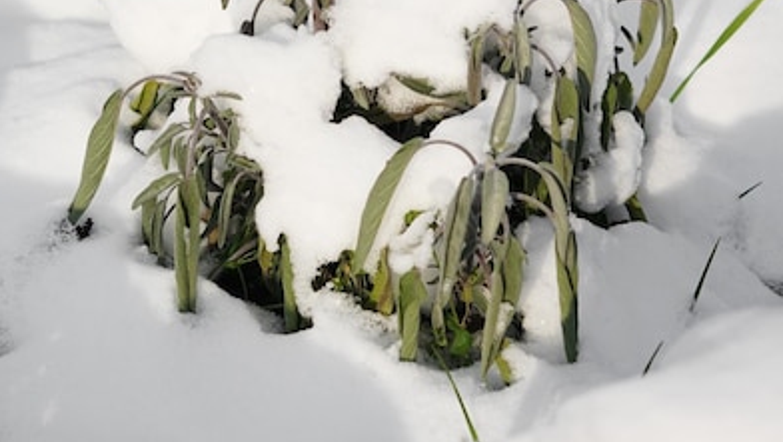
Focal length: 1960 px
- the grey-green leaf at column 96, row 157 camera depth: 1007 mm
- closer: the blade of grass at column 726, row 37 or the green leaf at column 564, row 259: The green leaf
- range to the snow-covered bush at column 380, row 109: 1033 mm
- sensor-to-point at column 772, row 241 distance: 1103 mm
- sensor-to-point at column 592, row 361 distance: 1001 mm
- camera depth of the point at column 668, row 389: 776 mm
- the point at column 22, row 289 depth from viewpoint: 1023 mm
